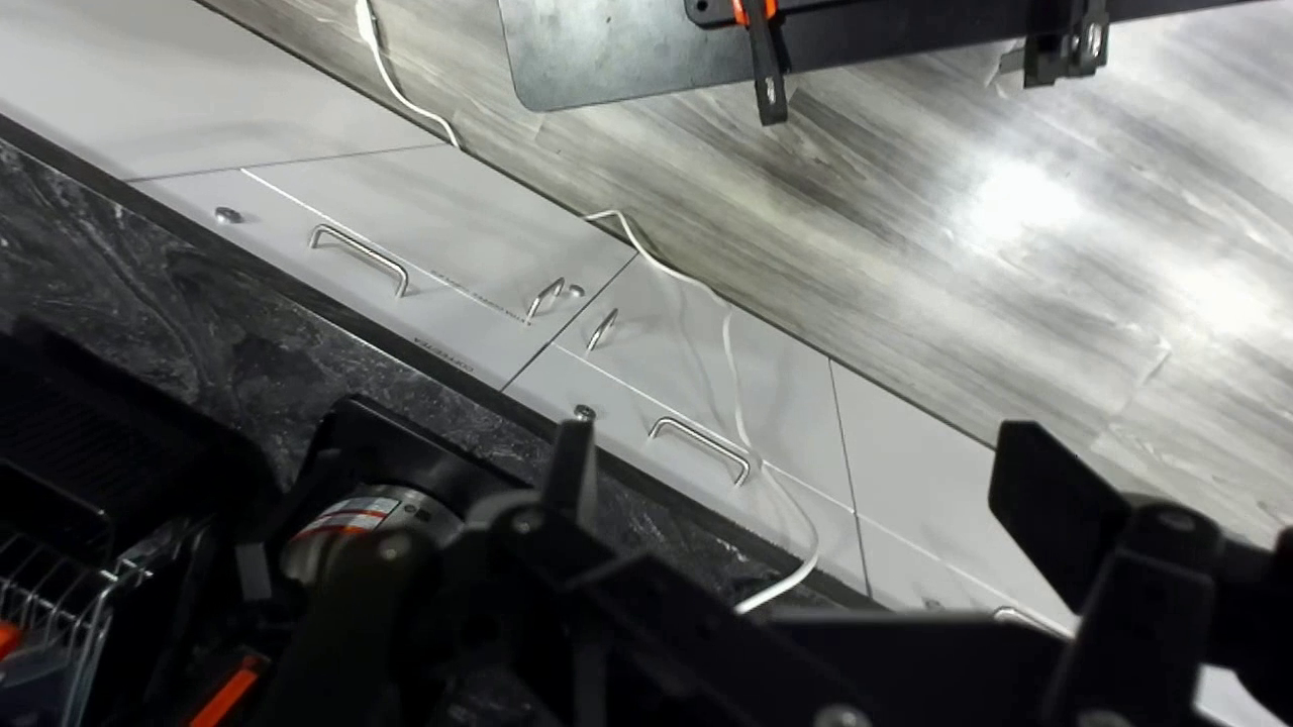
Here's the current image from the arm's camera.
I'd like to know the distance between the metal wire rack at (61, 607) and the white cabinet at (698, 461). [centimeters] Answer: around 61.2 centimeters
